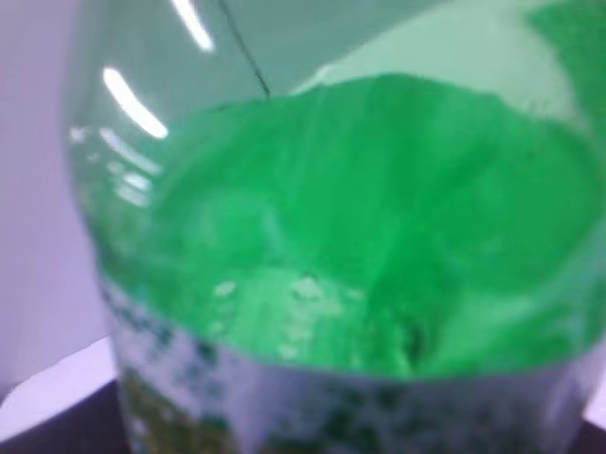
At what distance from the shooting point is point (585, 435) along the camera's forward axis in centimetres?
6.6

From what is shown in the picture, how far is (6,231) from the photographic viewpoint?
1.024ft

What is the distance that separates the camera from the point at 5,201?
0.30 metres

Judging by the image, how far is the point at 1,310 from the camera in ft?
1.14
